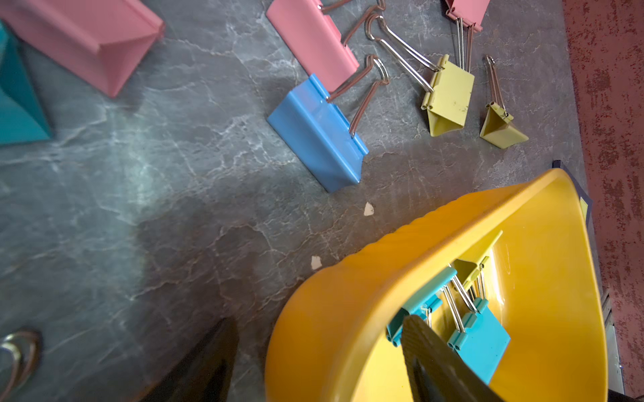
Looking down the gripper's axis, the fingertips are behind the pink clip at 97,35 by 0.017 metres.
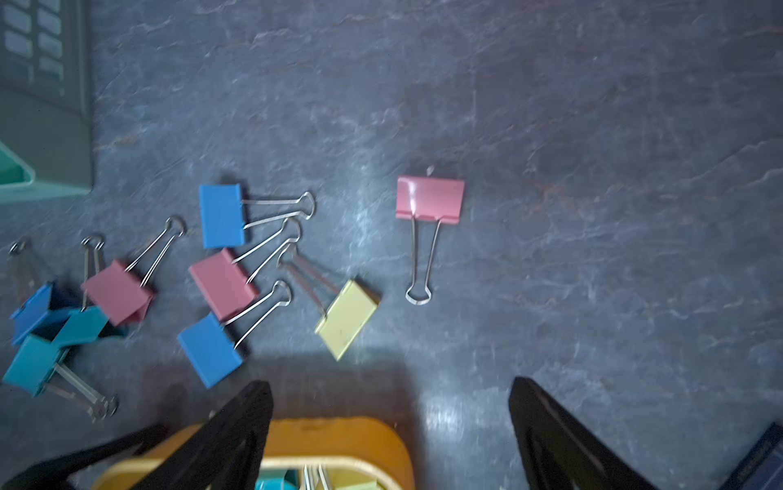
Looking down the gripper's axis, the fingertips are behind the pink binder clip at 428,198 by 0.143 metres.
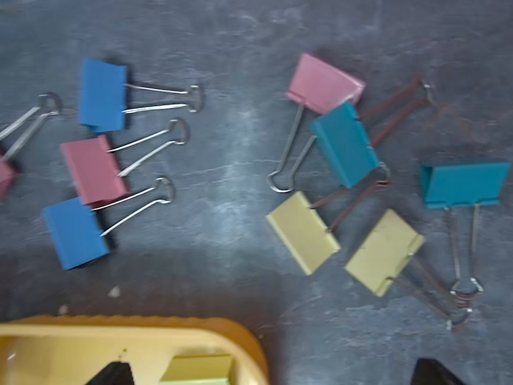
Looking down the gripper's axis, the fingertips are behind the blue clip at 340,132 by 0.157 metres.
